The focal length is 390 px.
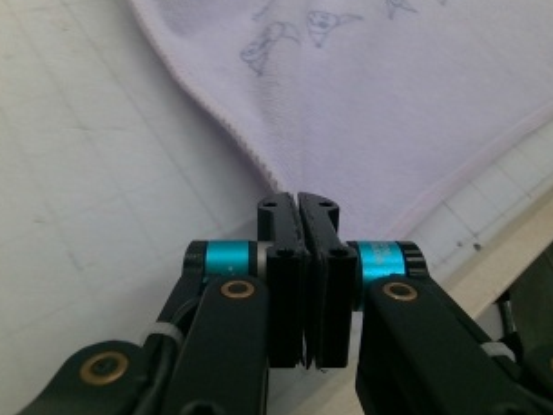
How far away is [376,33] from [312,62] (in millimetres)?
50

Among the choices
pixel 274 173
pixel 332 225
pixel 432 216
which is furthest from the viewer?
pixel 432 216

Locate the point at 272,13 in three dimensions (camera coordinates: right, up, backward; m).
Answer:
(-0.002, 0.085, -0.173)

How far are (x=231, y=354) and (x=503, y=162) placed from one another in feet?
0.529

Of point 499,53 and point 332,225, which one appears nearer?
point 332,225

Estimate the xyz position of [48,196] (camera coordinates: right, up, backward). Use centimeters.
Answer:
(-6.6, 0.3, -11.0)

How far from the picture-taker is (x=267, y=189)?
12.0 cm

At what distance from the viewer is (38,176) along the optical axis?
113mm

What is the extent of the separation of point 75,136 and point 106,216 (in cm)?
3.2

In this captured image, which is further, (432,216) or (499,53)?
(499,53)

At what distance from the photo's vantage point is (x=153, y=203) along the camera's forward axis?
0.388 feet

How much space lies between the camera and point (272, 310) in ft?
0.258

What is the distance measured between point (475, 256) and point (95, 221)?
0.127 meters

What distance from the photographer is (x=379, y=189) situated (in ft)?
0.477

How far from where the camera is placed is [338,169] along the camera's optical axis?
137 millimetres

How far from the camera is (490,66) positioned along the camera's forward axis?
0.214m

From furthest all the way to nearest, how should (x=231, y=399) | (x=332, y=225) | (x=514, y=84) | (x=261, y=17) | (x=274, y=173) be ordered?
1. (x=514, y=84)
2. (x=261, y=17)
3. (x=274, y=173)
4. (x=332, y=225)
5. (x=231, y=399)

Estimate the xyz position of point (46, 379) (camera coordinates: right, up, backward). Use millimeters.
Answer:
(-53, -39, -87)

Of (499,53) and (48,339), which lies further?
(499,53)

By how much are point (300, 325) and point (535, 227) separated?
12.5 centimetres

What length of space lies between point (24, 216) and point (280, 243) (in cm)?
7.5

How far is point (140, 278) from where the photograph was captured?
0.105 metres

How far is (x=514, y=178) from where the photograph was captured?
0.554ft
